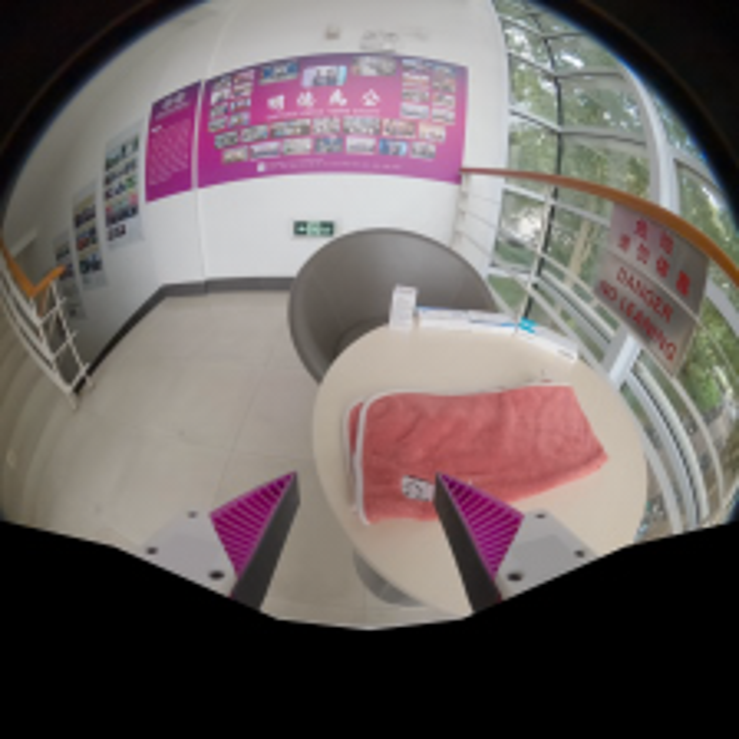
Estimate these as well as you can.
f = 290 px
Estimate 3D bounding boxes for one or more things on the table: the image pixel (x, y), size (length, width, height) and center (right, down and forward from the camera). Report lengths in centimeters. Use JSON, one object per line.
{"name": "red towel", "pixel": [516, 443], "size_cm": [35.2, 16.7, 3.5], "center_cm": [15.2, 9.3, 32.5]}

